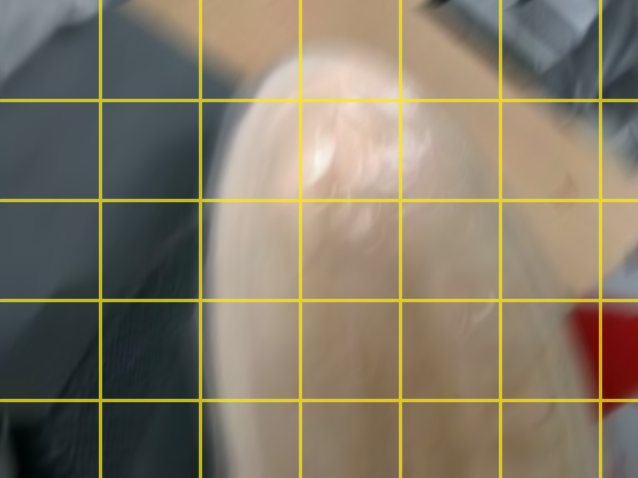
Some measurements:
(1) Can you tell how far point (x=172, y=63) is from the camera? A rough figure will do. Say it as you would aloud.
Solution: Two hundred eighty-one millimetres.
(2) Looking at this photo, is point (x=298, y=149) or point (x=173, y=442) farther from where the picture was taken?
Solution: Point (x=298, y=149).
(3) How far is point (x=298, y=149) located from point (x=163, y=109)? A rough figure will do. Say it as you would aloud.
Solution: Eighty-two millimetres.
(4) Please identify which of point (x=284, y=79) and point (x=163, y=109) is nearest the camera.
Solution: Point (x=284, y=79).
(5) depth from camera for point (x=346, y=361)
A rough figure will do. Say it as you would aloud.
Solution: Two hundred sixteen millimetres.
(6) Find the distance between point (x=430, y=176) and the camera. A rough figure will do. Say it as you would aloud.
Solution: Two hundred forty-two millimetres.
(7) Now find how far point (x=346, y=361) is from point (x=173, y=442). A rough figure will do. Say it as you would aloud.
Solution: Seventy millimetres.
